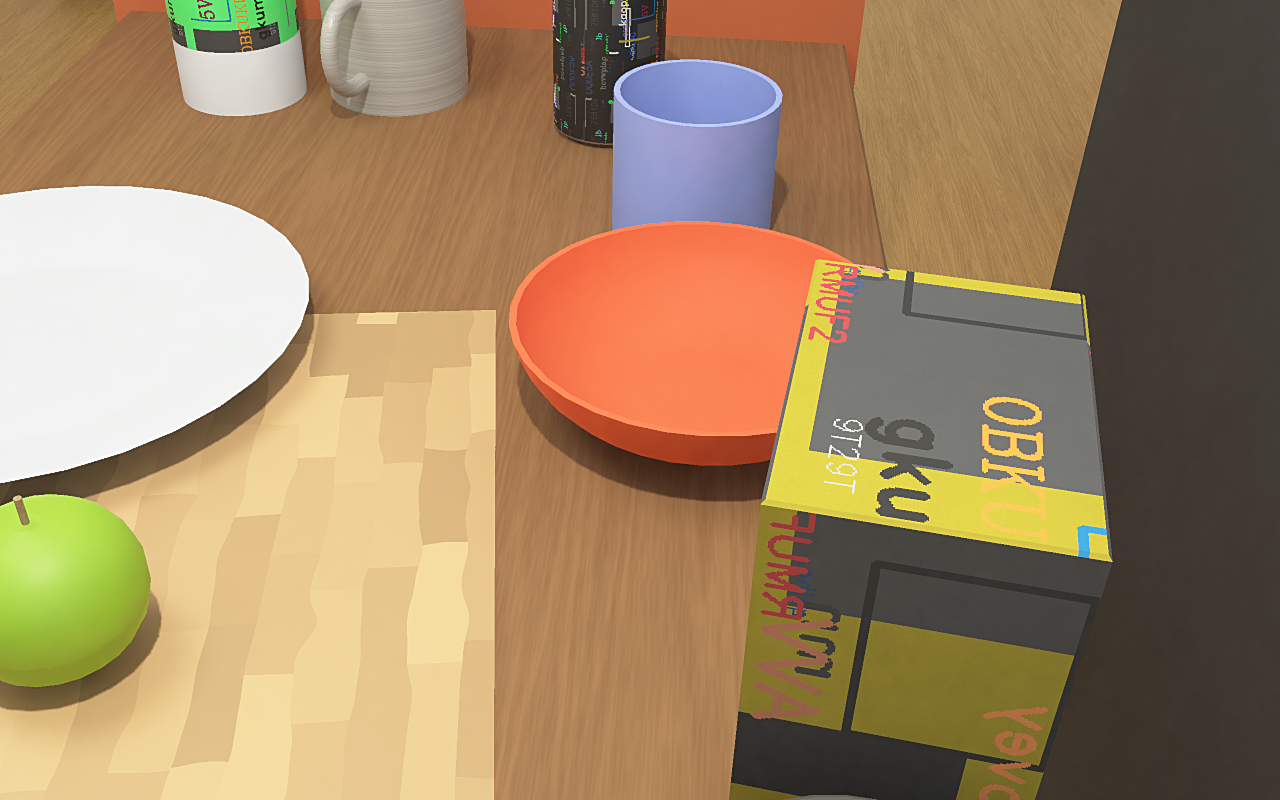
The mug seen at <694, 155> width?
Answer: 0.081 meters
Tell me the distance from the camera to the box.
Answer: 0.236 meters
